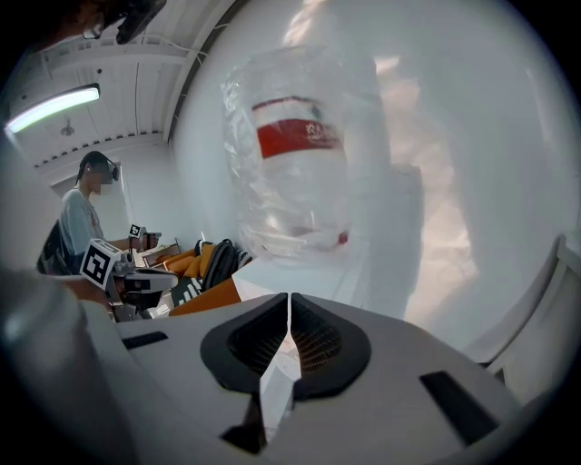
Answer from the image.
Now determine: the point near (299, 153) or pixel (382, 312), which is farther from the camera?
pixel (382, 312)
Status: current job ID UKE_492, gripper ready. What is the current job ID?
UKE_492
What is the distance between the camera and pixel (372, 262)?
45.0 centimeters
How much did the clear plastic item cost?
The photo doesn't show a price, so I can't tell what it cost.
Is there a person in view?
Yes, a person is standing on the left side of the picture.
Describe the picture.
A wide-angle view over a gripper with black fingertips shows a clear plastic item with a red and white label against a pale, shiny surface, with a person and black-and-white square markers at the left.
